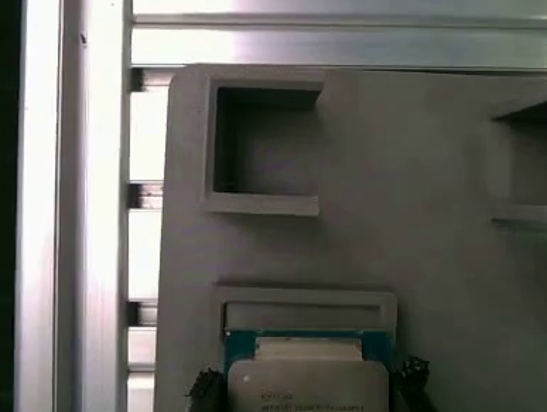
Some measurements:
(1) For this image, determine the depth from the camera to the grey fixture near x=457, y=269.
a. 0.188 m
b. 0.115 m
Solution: a.
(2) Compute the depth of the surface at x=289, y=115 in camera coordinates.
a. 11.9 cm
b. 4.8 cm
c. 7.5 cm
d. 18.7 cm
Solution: d.
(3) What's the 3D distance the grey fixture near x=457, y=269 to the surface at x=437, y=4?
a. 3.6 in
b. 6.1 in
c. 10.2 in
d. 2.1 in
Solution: a.
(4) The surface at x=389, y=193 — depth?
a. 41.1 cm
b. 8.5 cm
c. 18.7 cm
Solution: c.
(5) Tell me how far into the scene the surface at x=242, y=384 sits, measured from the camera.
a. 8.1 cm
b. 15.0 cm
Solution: b.
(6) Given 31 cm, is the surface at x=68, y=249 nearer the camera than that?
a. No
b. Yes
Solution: b.
